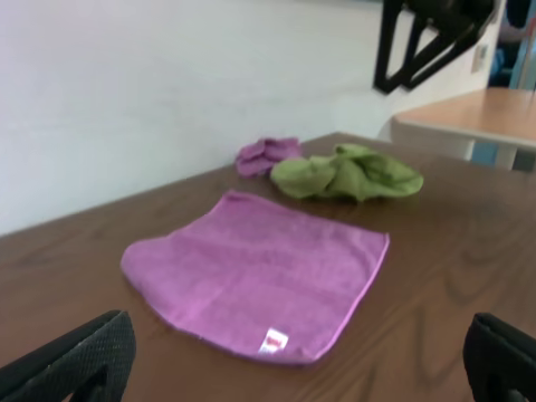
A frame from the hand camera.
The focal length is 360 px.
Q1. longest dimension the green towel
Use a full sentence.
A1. Lengthwise, the green towel comes in at around 11.3 inches.

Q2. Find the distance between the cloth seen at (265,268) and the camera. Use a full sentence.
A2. The camera is separated from the cloth seen at (265,268) by 18.5 inches.

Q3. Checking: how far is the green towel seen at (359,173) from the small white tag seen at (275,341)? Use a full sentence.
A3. From the green towel seen at (359,173) to the small white tag seen at (275,341) it is 16.6 inches.

